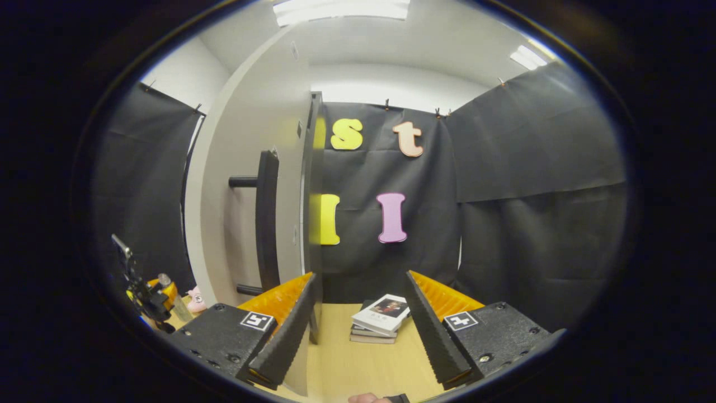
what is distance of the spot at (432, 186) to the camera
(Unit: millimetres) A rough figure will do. approx. 875 millimeters
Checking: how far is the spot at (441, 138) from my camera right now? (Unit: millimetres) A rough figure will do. approx. 889 millimeters
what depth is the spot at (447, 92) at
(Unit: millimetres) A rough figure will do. approx. 940 millimeters
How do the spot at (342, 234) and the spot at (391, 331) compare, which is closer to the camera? the spot at (391, 331)
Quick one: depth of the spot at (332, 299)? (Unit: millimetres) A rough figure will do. approx. 861 millimeters
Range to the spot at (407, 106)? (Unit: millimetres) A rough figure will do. approx. 935 millimeters
